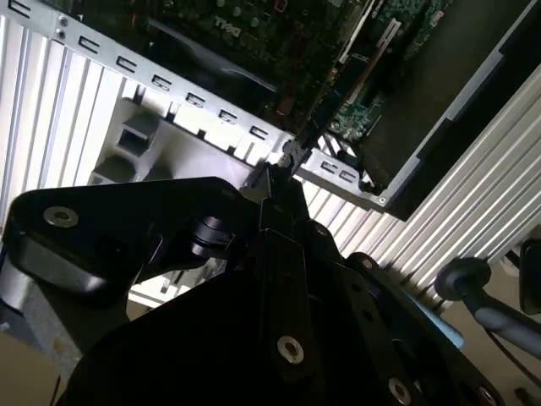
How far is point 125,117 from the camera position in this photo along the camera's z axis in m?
0.38

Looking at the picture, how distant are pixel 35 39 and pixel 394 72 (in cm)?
37.3

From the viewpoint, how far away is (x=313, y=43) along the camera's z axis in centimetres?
33.6

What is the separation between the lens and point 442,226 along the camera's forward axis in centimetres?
45.4

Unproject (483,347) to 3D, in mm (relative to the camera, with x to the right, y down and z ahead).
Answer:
(1093, 739, 1688)

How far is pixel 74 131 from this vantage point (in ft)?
1.28

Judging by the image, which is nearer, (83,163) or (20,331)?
(20,331)

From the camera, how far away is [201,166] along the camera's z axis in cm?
40.8

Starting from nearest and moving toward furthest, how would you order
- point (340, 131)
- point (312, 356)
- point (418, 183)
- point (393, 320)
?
1. point (312, 356)
2. point (393, 320)
3. point (418, 183)
4. point (340, 131)

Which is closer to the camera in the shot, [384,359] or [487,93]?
[384,359]

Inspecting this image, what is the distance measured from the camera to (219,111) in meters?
0.21

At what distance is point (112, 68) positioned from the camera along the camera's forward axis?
199 mm

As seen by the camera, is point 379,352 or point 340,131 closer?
point 379,352

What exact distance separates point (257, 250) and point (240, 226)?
0.02 metres

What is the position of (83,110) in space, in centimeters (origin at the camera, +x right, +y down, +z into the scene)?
(-21.3, -10.5, 37.8)

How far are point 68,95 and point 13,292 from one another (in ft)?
1.22

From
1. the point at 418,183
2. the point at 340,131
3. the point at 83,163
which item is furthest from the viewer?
the point at 83,163

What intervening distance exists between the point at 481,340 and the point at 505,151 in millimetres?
1659

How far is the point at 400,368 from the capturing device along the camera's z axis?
69 mm

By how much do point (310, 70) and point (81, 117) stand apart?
0.869 ft

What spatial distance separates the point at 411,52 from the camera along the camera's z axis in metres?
0.34

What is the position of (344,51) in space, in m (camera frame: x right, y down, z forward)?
(0.062, -0.125, 0.274)

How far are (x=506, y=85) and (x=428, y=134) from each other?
2.06 inches
